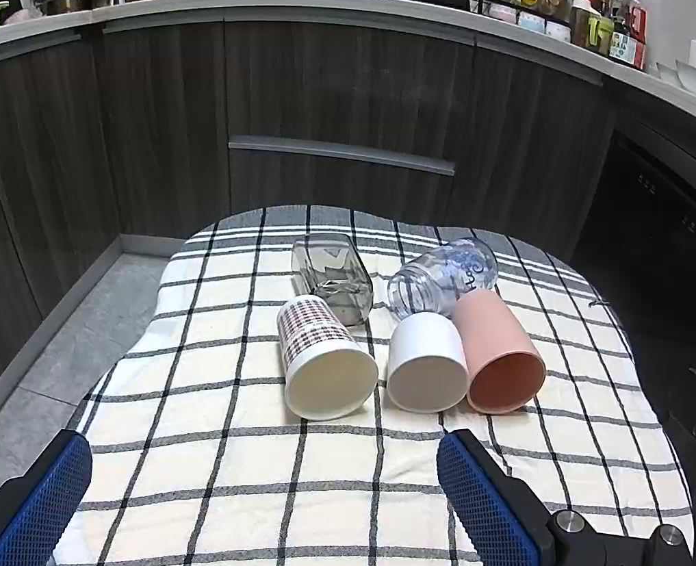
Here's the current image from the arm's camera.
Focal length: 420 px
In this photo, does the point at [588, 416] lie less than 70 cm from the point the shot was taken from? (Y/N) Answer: Y.
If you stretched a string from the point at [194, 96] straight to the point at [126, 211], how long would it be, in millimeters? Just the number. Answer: 451
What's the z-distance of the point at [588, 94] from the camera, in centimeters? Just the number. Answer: 87.5
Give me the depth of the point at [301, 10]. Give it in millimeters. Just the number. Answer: 830
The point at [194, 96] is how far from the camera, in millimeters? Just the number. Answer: 968
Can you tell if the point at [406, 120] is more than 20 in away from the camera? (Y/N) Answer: Y.
